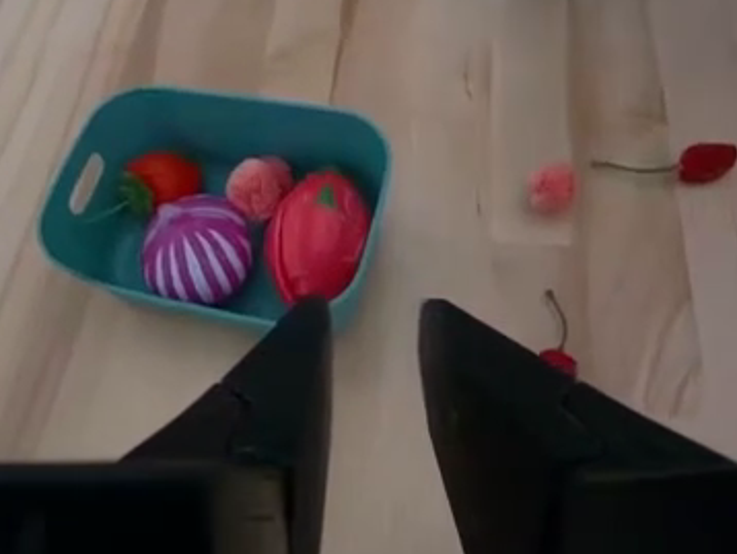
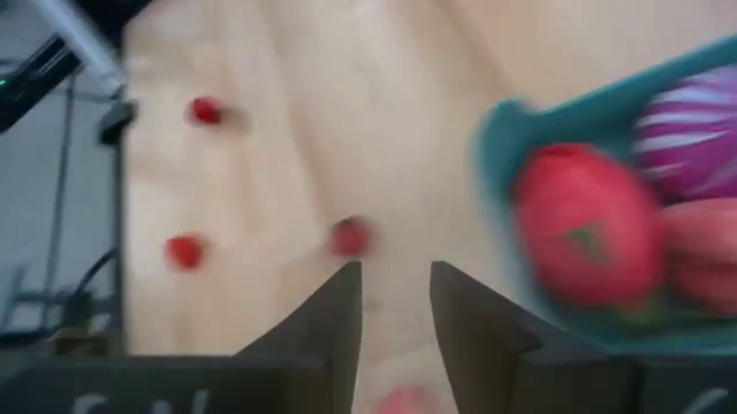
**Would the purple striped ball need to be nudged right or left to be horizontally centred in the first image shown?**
right

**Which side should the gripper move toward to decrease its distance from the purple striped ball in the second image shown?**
right

